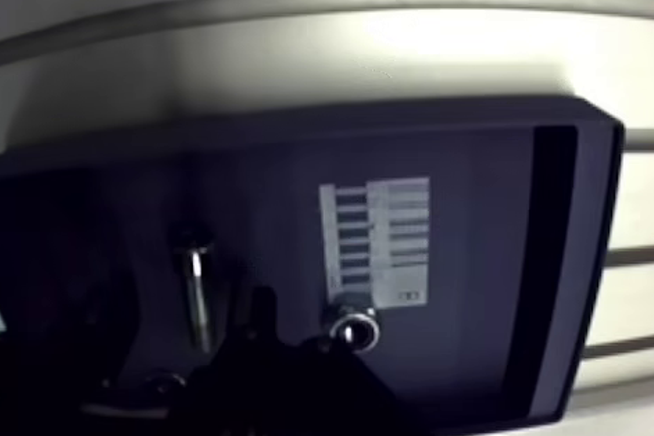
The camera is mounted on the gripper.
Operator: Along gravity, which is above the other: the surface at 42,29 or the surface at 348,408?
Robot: It's the surface at 348,408.
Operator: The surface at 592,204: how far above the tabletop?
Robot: Its height is 0.029 m.
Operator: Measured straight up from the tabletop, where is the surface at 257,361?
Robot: Its height is 0.071 m.
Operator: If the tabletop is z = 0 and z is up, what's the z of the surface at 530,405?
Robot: Its height is 0.029 m.
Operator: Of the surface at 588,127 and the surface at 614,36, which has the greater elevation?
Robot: The surface at 588,127 is higher.
